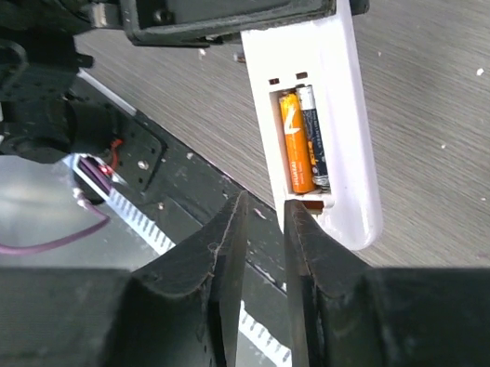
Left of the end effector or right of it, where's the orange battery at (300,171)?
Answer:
Right
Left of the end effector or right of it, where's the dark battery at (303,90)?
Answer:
Right
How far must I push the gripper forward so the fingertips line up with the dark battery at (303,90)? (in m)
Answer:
0.042 m
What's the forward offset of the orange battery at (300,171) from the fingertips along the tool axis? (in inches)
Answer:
0.9 in
